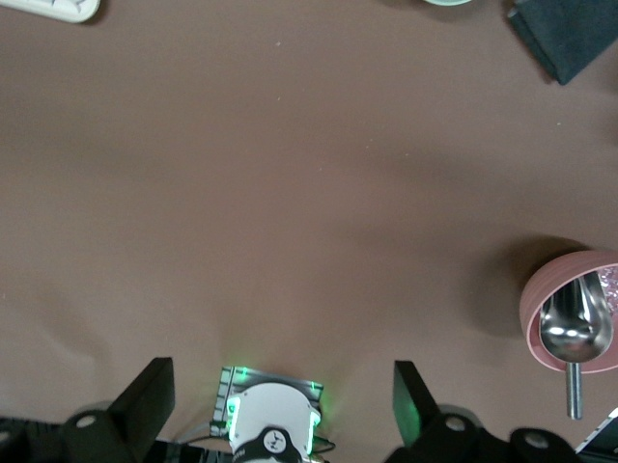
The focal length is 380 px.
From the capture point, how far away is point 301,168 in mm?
521

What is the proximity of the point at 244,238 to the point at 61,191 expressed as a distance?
27.6 centimetres

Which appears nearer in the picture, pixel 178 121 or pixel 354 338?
pixel 178 121

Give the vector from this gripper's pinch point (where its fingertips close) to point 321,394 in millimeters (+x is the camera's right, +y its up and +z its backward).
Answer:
(30, -256, -566)

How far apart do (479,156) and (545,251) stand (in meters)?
0.197

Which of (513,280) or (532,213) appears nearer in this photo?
(532,213)

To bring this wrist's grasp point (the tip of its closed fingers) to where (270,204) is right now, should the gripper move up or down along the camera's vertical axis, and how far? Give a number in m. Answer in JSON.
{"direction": "up", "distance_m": 0.101}

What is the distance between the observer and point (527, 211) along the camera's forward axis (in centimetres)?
54.2

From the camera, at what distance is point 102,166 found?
0.526 metres

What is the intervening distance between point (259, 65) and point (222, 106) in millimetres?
71

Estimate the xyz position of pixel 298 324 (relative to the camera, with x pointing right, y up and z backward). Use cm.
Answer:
(-2.2, -15.9, -65.0)

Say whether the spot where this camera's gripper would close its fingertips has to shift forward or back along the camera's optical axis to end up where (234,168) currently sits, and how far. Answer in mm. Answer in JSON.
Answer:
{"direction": "forward", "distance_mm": 360}

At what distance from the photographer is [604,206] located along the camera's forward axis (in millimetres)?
536

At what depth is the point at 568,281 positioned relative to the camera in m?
0.482

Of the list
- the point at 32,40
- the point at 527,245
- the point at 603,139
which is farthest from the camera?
the point at 527,245

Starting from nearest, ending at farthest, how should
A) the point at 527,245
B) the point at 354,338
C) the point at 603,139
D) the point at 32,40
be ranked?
1. the point at 32,40
2. the point at 603,139
3. the point at 527,245
4. the point at 354,338

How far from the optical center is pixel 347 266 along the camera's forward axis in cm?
59.3

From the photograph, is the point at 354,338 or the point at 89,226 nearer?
the point at 89,226

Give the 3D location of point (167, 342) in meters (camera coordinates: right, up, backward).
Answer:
(-0.262, -0.200, -0.677)

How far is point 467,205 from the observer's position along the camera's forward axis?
21.27 inches

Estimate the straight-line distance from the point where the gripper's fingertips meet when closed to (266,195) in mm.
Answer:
398

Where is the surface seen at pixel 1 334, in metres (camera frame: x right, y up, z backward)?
(-0.567, -0.185, -0.678)

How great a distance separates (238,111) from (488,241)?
0.411m

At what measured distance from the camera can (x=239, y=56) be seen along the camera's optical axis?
0.457 metres

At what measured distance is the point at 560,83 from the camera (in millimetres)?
445

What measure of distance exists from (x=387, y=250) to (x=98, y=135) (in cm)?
44.4

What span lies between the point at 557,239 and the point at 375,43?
0.397 metres
